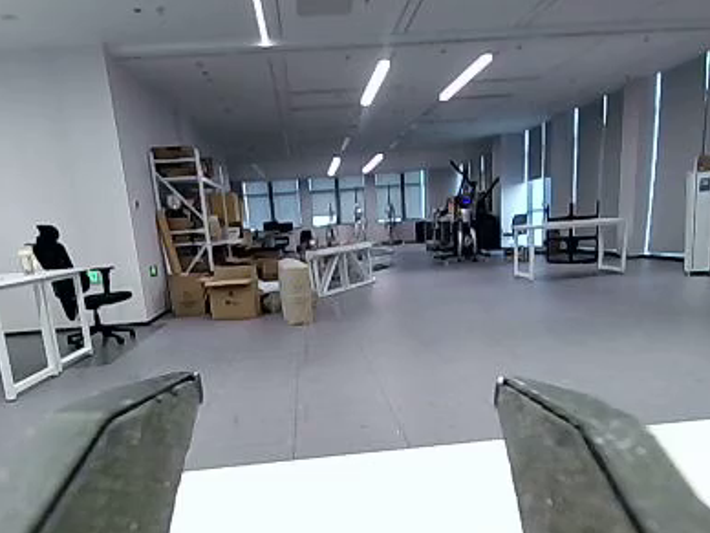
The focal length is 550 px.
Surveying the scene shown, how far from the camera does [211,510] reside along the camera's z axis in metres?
0.396

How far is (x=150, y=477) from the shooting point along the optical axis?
7.8 centimetres

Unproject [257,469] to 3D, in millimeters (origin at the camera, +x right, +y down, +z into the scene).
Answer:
(-85, 174, 455)

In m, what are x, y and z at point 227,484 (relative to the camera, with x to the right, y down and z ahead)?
(-0.106, 0.179, 0.435)

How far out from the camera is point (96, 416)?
0.070 m

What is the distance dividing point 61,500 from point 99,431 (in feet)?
0.038

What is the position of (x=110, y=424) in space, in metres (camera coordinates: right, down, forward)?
(-0.032, 0.020, 0.069)

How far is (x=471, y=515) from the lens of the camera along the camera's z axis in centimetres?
36.3

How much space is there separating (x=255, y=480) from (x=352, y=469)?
0.081 meters

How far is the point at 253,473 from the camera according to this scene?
451 millimetres

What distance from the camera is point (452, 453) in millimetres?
463

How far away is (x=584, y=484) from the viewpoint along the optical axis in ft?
0.211

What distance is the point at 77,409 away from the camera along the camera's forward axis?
72 mm

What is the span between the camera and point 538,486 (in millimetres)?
78
